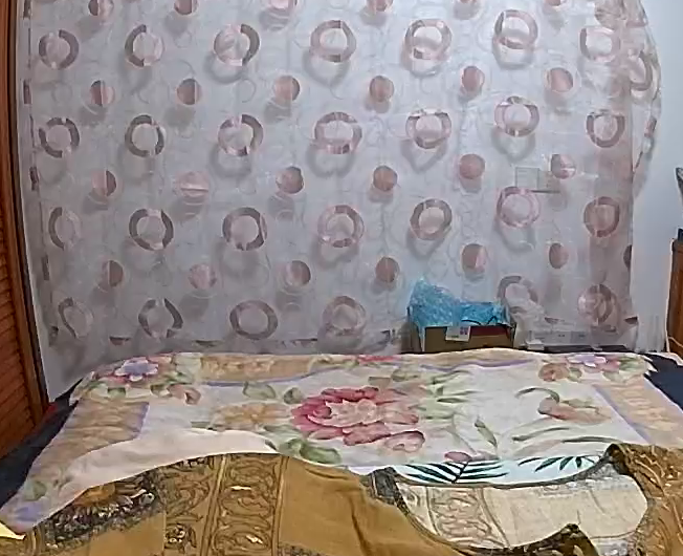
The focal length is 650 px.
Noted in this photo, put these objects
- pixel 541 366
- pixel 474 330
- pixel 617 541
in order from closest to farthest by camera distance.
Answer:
1. pixel 617 541
2. pixel 541 366
3. pixel 474 330

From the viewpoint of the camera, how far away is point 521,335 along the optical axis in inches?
90.76

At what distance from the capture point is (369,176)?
222.5 cm

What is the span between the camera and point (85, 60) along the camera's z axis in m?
2.11

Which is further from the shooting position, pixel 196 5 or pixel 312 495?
pixel 196 5

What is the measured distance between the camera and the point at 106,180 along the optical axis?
218.8cm

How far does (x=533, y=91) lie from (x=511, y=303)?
781 mm

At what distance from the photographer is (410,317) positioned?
224.8 centimetres

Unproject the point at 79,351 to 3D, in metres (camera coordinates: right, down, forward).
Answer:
(-0.983, 0.240, 2.278)

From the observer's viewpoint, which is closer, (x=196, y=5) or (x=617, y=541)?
(x=617, y=541)

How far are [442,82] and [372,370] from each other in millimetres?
1149

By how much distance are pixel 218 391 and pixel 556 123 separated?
60.86 inches

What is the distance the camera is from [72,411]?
125.2cm

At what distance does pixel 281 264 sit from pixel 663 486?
1892 millimetres

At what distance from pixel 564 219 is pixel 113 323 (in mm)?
1670

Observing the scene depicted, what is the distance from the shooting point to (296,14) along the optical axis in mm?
2123

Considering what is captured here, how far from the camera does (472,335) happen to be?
207.6cm

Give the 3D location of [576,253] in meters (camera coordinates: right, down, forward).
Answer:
(0.854, -0.115, 2.274)

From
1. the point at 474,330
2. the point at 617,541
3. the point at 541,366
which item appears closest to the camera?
the point at 617,541

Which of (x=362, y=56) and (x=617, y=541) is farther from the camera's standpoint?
(x=362, y=56)

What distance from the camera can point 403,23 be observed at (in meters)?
2.15

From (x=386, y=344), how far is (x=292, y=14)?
122.4 centimetres

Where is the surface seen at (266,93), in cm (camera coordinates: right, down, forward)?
(-25.7, -64.1, 216.5)
